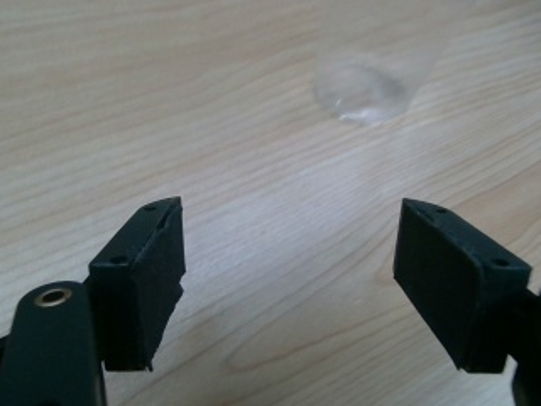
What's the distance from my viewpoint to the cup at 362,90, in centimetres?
15.9 centimeters
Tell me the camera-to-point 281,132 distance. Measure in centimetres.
16.7 centimeters
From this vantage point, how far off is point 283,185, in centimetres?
15.1 centimeters
